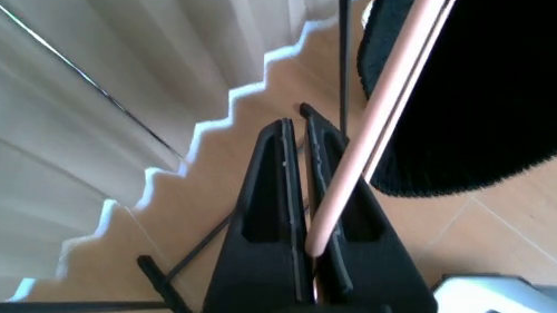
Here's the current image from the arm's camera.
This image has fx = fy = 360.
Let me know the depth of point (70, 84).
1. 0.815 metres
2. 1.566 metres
1
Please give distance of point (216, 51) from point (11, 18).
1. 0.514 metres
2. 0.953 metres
1
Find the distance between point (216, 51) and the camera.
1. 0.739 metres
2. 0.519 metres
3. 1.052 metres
3
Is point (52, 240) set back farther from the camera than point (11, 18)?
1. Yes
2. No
1
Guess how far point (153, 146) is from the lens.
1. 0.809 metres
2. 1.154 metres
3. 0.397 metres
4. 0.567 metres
2
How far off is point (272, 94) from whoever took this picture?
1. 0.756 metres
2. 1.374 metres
2
